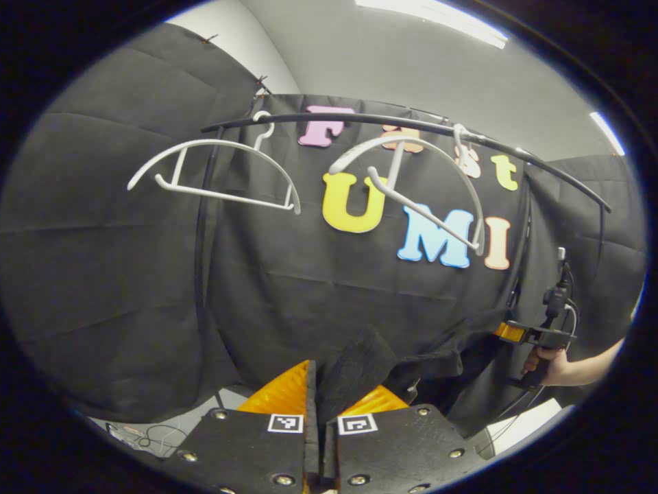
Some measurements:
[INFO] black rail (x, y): x=404, y=121
